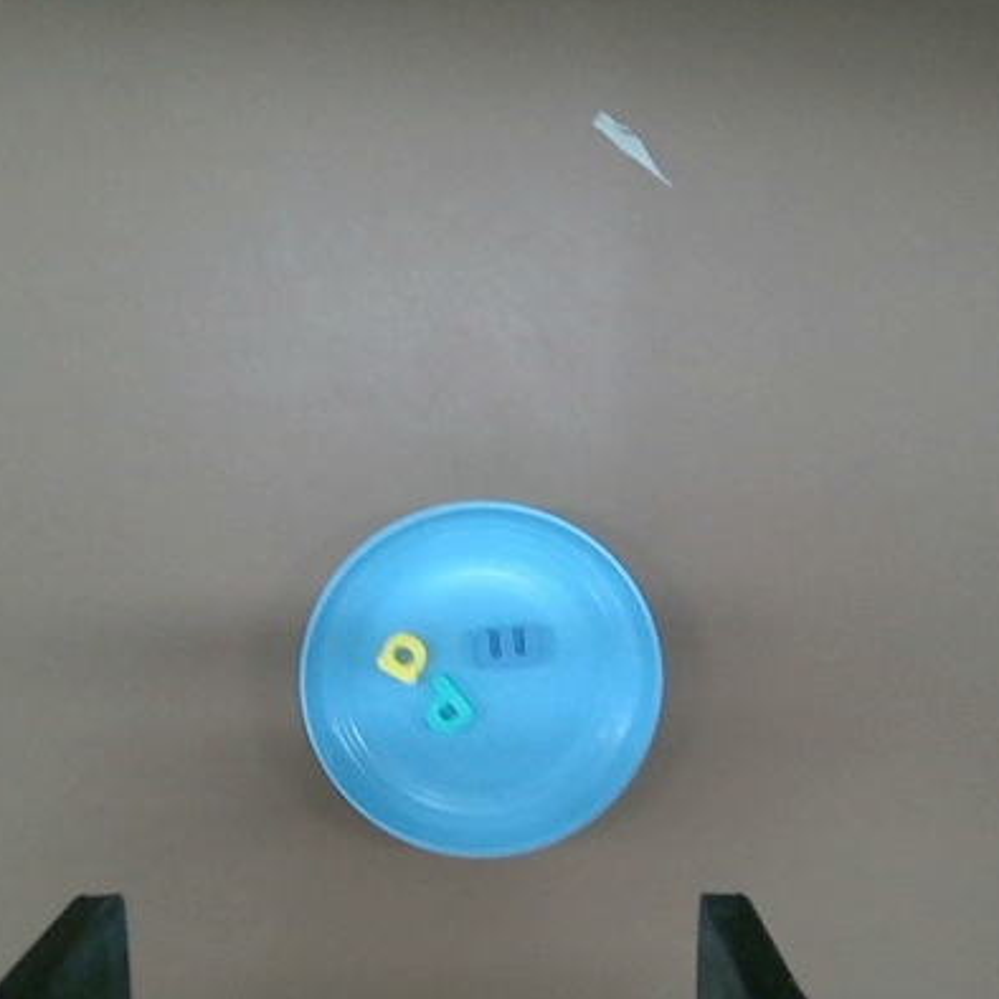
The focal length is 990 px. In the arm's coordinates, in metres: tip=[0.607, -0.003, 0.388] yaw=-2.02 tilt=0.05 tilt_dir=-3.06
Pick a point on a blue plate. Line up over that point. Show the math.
Blue plate: pixel (546, 764)
Where the gripper would land: (440, 567)
Gap right in the picture: about 0.057 m
Gap up in the picture: about -0.114 m
Picture right, in the arm's axes = (cos(yaw), sin(yaw)) = (cos(-2.02), sin(-2.02)) = (-0.434, -0.901)
Picture up, in the arm's axes = (-sin(yaw), cos(yaw)) = (0.901, -0.434)
Move = gap right * picture right + gap up * picture up = 0.057 * (-0.434, -0.901) + (-0.114) * (0.901, -0.434) = (-0.127, -0.002) m
Goal = tip + move = (0.607, -0.003) + (-0.127, -0.002) = (0.480, -0.005) m
Length of the move = sqrt((-0.127)^2 + (-0.002)^2) = 0.127 m
Lined up already (within 0.02 m)? 0.127 >= 0.02, so no
